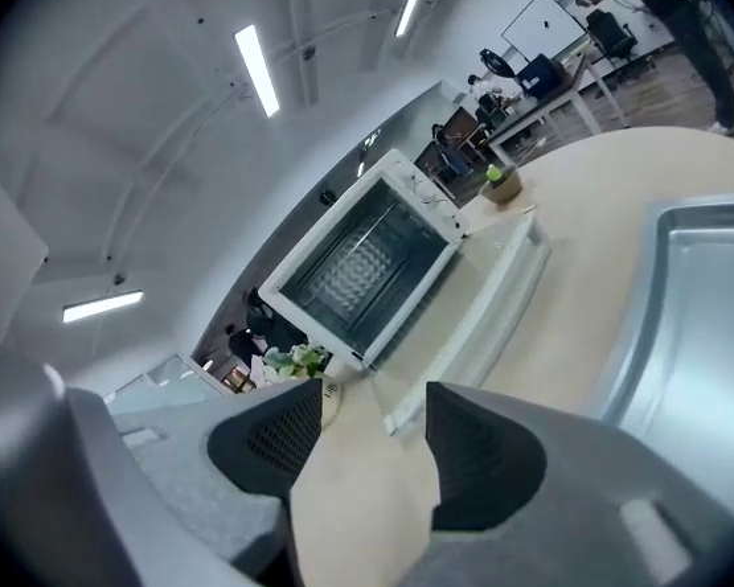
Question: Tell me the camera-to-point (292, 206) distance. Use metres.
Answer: 3.19 m.

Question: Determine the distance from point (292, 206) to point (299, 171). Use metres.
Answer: 0.67 m.

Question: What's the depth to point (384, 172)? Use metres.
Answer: 0.38 m.

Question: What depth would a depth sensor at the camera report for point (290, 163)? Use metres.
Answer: 3.03 m.

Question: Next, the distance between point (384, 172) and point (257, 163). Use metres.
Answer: 3.76 m.

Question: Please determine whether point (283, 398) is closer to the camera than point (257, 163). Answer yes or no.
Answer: Yes.

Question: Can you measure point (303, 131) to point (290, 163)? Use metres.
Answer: 0.69 m.

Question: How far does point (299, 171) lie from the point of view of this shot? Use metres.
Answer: 3.09 m.

